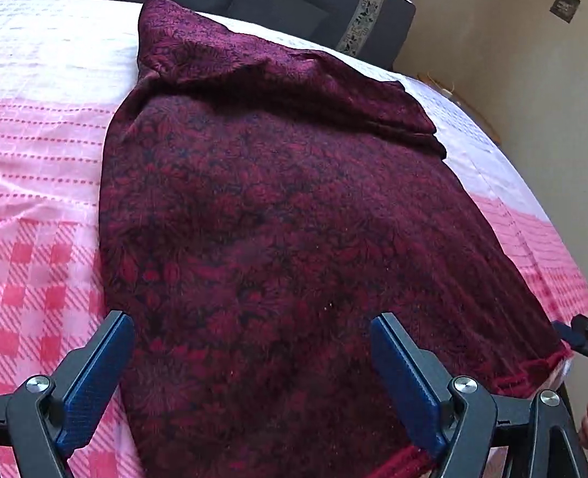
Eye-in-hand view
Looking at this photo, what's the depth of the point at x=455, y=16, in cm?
About 147.6 cm.
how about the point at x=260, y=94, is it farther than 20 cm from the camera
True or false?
True.
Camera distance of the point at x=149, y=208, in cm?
About 17.4 cm.
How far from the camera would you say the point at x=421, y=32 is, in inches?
About 60.5 in.
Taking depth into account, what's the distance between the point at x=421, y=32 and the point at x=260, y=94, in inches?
About 69.7 in.
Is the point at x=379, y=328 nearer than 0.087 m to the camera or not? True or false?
False.
